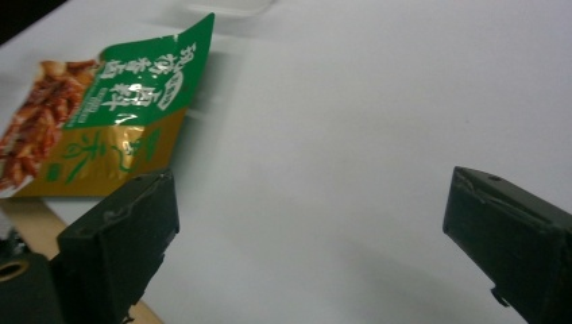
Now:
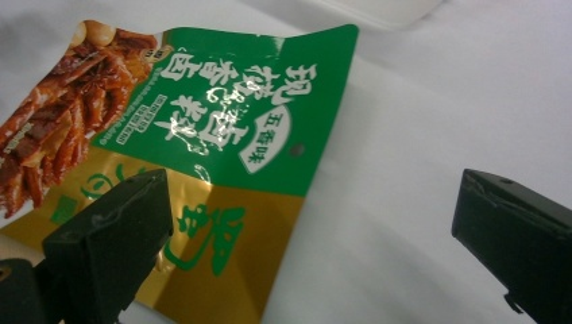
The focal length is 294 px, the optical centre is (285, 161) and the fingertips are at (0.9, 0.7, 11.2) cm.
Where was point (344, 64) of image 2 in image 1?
[209, 36]
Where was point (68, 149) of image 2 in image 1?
[47, 137]
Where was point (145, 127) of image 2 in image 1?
[95, 108]
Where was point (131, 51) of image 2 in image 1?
[78, 71]
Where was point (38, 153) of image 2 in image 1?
[27, 147]
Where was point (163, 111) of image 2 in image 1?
[106, 96]
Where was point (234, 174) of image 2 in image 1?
[154, 115]
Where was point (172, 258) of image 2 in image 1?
[123, 169]
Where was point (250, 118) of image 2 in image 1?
[162, 85]
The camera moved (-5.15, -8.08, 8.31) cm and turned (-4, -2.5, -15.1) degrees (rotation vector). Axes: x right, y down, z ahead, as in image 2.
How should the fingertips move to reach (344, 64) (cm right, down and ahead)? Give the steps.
Match in image 1: (209, 36)
Lens distortion: small
Corrected for the turn = (209, 36) rotated by (4, 2.5, 15.1) degrees = (259, -2)
Disparity in x = 259 - 344 = -85 px
Pixels from centre = 259 - 285 = -26 px
Depth = (focal length * move right - pixels from centre * move ahead) / disparity = (294 * (-5.15) - (-26) * 8.31) / (-85) = (-1514.1 - (-216.06)) / (-85) = -1298.04 / (-85) = 15.3 cm
Right of the camera = (x - centre x) * depth / focal length = (344 - 285) * 15.3 / 294 = 3.1 cm
Down from the camera = (y - centre y) * depth / focal length = (64 - 161) * 15.3 / 294 = -5.0 cm
From the fingertips = (right, down, depth) - fingertips = (3.1, -5.0, 15.3) - (0.9, 0.7, 11.2) = (2.2, -5.7, 4.1) cm
Would closing now pinch that exact spot? no
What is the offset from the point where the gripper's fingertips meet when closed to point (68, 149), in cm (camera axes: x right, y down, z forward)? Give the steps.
Match in image 1: (47, 137)
Lens distortion: small
Corrected for the turn = (47, 137) rotated by (4, 2.5, 15.1) degrees = (81, 59)
Disparity in y = 59 - 149 = -90 px
Pixels from centre = 59 - 161 = -102 px
Depth = (focal length * move down - pixels from centre * move ahead) / disparity = (294 * (-8.08) - (-102) * 8.31) / (-90) = (-2375.52 - (-847.62)) / (-90) = -1527.9 / (-90) = 17.0 cm
Right of the camera ≈ -12.7 cm
Down from the camera ≈ -0.7 cm
From the fingertips = (right, down, depth) - fingertips = (-12.7, -0.7, 17.0) - (0.9, 0.7, 11.2) = (-13.6, -1.4, 5.8) cm
Would closing now pinch that exact spot? no
